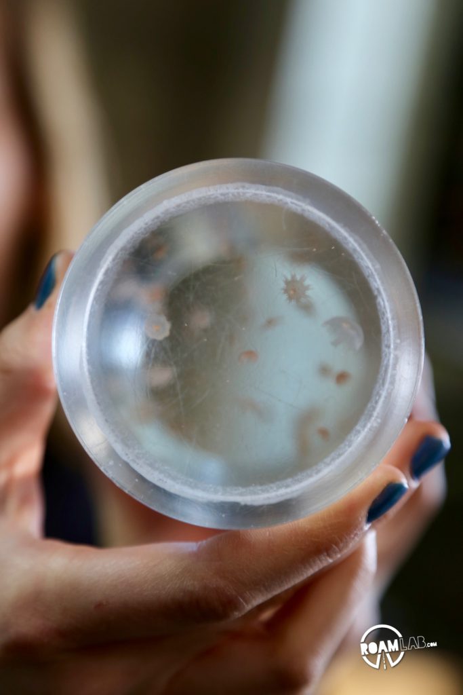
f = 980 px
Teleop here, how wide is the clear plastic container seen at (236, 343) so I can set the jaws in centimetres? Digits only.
7.0
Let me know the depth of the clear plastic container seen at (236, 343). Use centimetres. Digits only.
18.3
